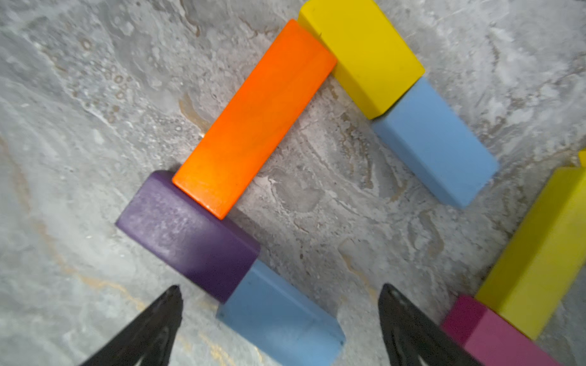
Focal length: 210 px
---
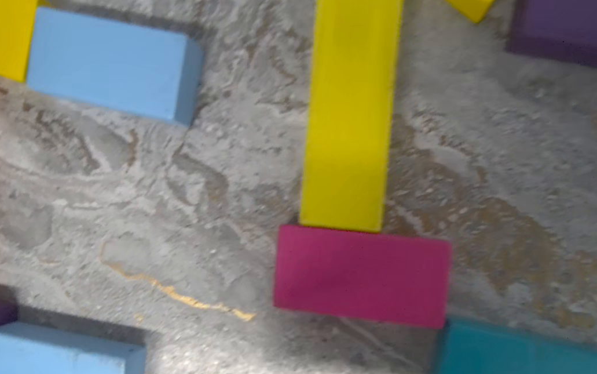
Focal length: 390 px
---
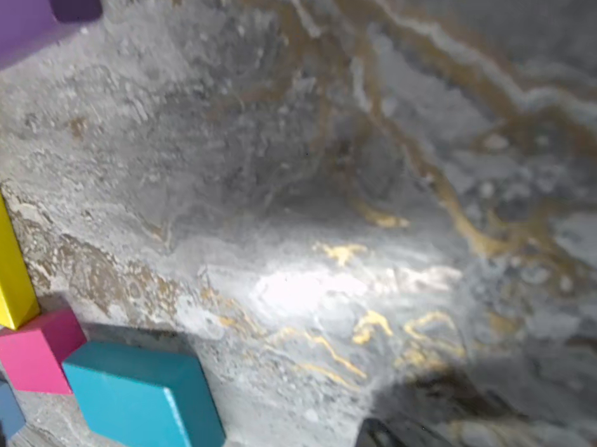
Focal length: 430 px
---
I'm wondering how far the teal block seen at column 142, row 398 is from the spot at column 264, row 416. About 3.8 cm apart.
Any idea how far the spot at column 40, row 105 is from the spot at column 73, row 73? Looks like 2.2 cm.
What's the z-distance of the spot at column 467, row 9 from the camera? 7.3 cm.
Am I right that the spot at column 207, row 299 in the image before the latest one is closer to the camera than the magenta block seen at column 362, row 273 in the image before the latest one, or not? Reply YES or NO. NO
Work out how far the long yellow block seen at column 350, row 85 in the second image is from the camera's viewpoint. The long yellow block seen at column 350, row 85 in the second image sits about 13.7 cm away.
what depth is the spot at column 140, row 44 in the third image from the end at That's 10.1 cm.
